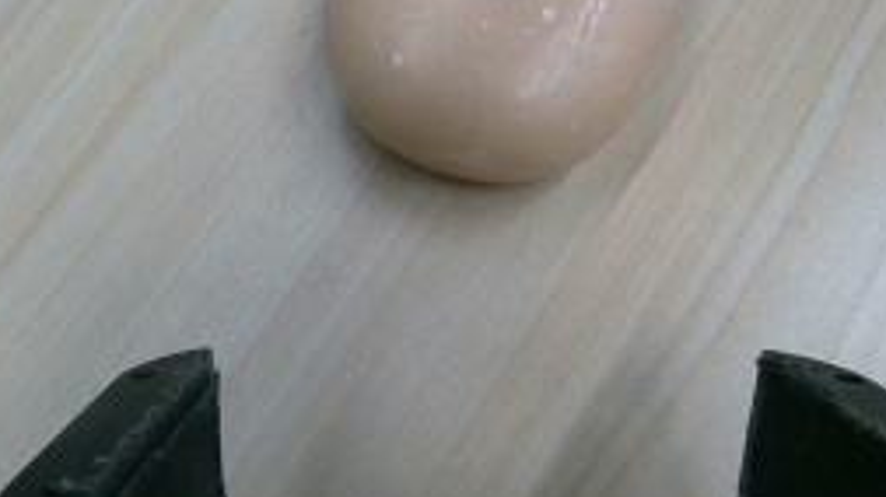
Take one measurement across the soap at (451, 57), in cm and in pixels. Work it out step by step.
Real span ≈ 5.1 cm
Edges: (330, 57), (653, 57)
Span in pixels = 653 − 330 = 323 px
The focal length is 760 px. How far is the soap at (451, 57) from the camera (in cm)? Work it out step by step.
Distance from the camera = focal length × real span ÷ span in pixels = 760 × 5.1 ÷ 323 = 12.0 cm
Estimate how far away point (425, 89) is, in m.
0.116
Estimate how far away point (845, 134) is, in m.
0.138
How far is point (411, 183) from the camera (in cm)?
13.8
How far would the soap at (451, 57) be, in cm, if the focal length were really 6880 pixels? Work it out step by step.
Distance from the camera = focal length × real span ÷ span in pixels = 6880 × 5.1 ÷ 323 = 108.6 cm
